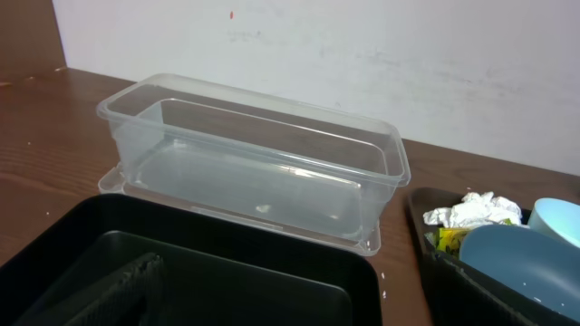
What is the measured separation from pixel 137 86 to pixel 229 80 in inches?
10.41

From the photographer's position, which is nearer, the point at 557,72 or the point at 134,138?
the point at 134,138

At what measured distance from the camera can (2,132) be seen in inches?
15.79

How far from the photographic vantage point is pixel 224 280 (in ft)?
0.880

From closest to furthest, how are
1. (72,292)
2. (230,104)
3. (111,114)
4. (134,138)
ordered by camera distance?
(72,292), (111,114), (134,138), (230,104)

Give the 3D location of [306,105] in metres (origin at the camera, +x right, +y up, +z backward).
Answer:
(0.019, 0.075, -0.380)

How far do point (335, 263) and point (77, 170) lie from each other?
33.1 centimetres

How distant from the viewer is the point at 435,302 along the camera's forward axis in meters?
0.084

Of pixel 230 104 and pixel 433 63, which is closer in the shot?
pixel 230 104

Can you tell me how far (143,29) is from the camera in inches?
22.29

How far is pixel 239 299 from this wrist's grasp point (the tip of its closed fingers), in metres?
0.187

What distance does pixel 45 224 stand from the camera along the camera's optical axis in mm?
287

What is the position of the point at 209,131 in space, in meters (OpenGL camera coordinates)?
(-0.117, 0.045, -0.418)

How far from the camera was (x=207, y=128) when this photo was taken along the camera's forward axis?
1.366 ft

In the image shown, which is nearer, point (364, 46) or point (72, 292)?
point (72, 292)

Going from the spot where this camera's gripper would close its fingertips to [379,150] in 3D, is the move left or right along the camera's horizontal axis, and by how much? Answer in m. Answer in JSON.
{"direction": "right", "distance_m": 0.111}

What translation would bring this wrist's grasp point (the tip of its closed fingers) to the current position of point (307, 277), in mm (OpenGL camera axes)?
(16, -76, -188)

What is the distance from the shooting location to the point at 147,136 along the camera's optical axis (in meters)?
0.305

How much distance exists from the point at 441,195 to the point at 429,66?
0.821ft

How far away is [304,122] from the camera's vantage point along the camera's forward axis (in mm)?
387

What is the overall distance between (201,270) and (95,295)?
0.221 meters

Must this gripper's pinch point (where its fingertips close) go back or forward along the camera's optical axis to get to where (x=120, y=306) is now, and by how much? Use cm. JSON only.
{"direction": "back", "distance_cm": 2.1}

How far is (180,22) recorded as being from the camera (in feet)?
1.807

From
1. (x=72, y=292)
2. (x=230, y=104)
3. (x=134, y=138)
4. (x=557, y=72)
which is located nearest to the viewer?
(x=72, y=292)

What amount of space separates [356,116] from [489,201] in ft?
0.742

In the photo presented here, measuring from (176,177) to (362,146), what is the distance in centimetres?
23.2

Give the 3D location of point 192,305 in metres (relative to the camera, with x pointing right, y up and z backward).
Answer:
(-0.083, -0.118, -0.243)
